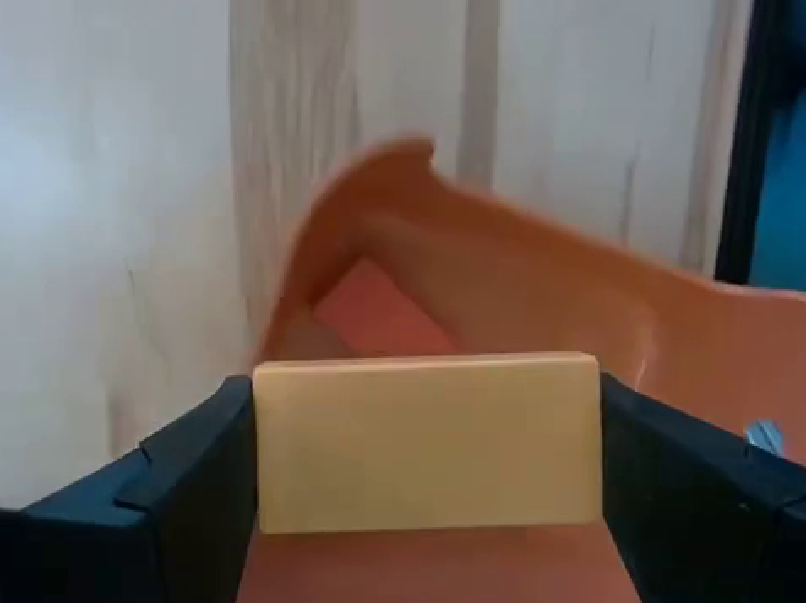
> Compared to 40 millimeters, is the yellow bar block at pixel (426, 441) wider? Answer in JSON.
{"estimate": false}
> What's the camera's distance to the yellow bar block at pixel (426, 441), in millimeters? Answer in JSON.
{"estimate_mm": 93}
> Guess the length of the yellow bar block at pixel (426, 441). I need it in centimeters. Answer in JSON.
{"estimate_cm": 5.9}
